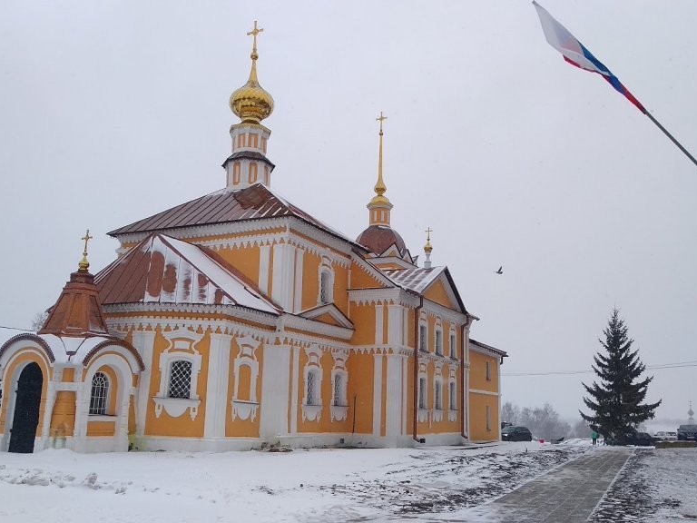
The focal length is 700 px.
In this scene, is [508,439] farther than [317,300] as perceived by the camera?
Yes

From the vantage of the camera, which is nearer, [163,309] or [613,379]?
[163,309]

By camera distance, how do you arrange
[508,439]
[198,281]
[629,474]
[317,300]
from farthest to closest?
[508,439] → [317,300] → [198,281] → [629,474]

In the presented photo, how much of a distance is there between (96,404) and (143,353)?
2.11 metres

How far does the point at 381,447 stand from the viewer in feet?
85.0

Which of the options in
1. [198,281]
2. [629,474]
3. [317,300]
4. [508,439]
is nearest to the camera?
[629,474]

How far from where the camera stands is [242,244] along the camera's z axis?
2514 cm

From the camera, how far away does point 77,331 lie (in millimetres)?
19080

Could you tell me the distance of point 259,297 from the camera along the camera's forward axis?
23.6m

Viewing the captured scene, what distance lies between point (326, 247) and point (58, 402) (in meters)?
11.8

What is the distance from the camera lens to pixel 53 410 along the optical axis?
59.2ft

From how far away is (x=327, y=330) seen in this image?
25700 mm

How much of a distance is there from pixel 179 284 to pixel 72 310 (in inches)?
133

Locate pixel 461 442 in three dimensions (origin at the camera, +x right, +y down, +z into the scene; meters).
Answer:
(5.12, 8.21, 31.83)

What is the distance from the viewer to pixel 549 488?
14462mm

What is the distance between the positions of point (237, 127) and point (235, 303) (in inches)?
453

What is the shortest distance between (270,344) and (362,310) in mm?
5501

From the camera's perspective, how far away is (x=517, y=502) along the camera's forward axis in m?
12.2

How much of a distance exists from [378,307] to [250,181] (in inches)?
304

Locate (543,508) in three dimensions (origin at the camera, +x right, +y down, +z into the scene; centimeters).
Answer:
(322, 408, 1164)

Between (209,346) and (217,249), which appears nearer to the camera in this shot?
(209,346)

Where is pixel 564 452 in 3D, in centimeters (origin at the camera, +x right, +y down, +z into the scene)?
(835, 737, 2711)

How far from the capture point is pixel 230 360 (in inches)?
837
